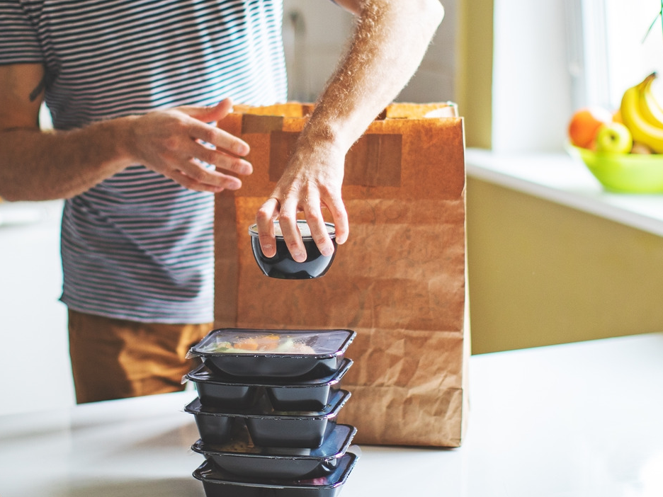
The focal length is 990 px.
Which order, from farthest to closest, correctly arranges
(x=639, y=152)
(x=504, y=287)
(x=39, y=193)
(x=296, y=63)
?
1. (x=296, y=63)
2. (x=504, y=287)
3. (x=639, y=152)
4. (x=39, y=193)

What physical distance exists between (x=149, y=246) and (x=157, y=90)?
0.23 m

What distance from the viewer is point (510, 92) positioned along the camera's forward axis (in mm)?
2200

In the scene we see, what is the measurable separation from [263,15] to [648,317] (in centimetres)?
80

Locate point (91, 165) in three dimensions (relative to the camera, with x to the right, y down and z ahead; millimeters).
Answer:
(-301, -104, 1235)

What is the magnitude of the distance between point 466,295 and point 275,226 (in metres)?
0.23

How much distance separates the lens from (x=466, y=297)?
1030mm

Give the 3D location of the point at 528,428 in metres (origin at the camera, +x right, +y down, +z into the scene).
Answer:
(0.22, 0.20, 1.13)

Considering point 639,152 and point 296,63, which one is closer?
point 639,152

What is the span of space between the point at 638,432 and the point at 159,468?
533 millimetres

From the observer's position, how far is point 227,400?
92cm

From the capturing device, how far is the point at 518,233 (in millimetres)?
2063

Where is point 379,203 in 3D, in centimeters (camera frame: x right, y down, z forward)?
(5, -5, 102)

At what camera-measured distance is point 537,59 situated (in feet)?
7.24

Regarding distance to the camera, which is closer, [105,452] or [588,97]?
[105,452]

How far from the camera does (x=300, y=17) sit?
2.97m

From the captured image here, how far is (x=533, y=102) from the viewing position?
2219 millimetres

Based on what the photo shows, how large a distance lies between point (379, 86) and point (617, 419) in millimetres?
475

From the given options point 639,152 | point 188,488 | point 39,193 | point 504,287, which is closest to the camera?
point 188,488

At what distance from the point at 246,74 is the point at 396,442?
65cm

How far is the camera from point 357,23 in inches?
46.6

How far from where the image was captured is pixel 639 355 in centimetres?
139

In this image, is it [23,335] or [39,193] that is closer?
[39,193]
